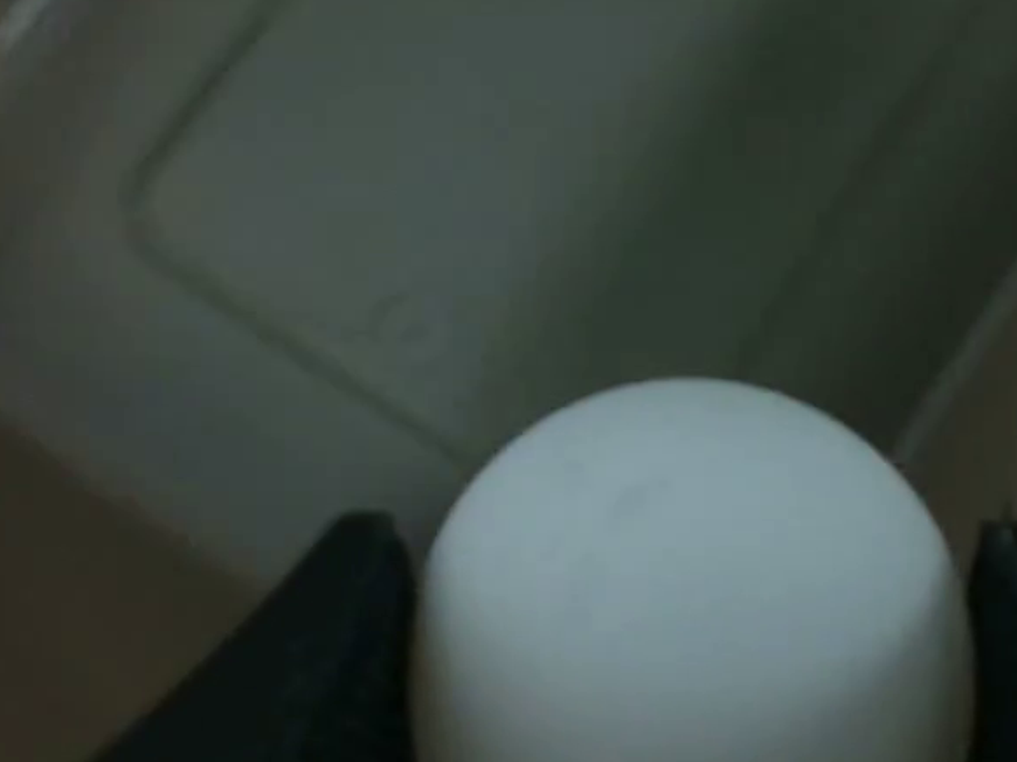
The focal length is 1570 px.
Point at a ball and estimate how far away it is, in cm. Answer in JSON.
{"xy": [691, 685], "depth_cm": 9.6}
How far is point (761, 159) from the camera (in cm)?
26.3
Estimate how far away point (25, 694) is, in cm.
18.2
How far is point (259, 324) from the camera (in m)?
0.255
